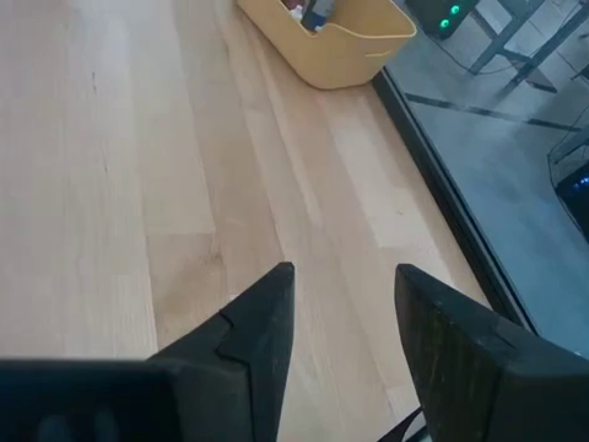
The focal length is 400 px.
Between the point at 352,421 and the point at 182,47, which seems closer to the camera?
the point at 352,421

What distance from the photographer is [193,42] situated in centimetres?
39.7

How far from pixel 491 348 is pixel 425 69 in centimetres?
306.4

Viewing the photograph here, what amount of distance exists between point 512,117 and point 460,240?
3121 mm

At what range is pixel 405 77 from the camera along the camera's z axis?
2.57 metres

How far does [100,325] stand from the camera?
0.22 m

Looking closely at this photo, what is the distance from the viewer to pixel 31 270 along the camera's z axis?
0.22m

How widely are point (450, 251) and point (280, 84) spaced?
0.24 metres

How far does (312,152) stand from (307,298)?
0.15 meters

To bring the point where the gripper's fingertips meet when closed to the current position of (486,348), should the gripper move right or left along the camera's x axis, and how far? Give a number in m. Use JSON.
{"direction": "right", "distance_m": 0.016}

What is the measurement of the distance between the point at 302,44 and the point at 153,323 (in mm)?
315

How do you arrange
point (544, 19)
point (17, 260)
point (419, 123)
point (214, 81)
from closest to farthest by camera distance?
point (17, 260) < point (214, 81) < point (419, 123) < point (544, 19)

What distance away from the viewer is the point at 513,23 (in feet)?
9.17

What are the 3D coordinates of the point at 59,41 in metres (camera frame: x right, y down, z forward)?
(-0.190, -0.146, 0.325)

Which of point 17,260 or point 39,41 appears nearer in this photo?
point 17,260

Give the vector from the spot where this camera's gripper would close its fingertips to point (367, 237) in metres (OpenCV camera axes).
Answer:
(0.050, -0.003, 0.236)

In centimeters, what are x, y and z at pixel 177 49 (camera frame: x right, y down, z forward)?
(-11.1, -16.4, 38.0)

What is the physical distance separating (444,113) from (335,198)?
2461mm

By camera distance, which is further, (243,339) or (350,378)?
(350,378)

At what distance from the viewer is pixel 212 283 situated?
26.0 centimetres

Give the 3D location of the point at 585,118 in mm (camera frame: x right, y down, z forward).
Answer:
(2527, -887, 3331)

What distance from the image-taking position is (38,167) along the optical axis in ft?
0.84

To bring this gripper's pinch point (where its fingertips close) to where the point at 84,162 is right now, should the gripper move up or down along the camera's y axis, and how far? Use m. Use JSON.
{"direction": "up", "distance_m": 0.057}

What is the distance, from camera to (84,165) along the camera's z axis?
27.0 cm

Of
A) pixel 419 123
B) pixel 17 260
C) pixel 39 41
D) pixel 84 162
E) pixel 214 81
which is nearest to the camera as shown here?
pixel 17 260

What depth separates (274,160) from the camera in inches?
13.77

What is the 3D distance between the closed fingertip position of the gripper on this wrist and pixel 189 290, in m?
0.16
